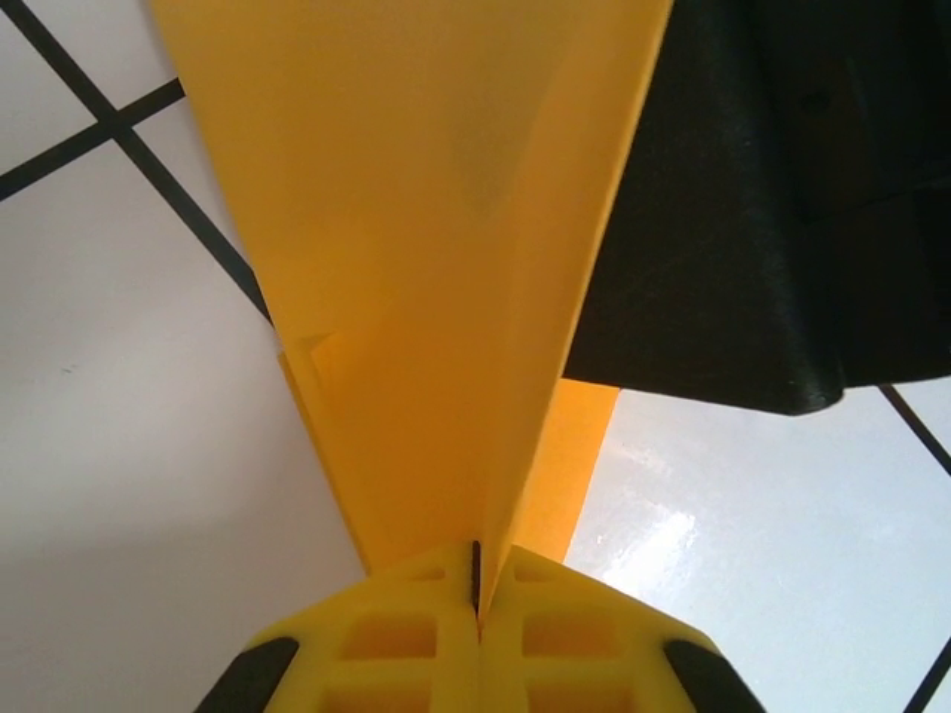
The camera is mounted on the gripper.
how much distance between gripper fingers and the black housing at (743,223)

2.5 inches

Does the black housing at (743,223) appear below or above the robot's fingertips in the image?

above

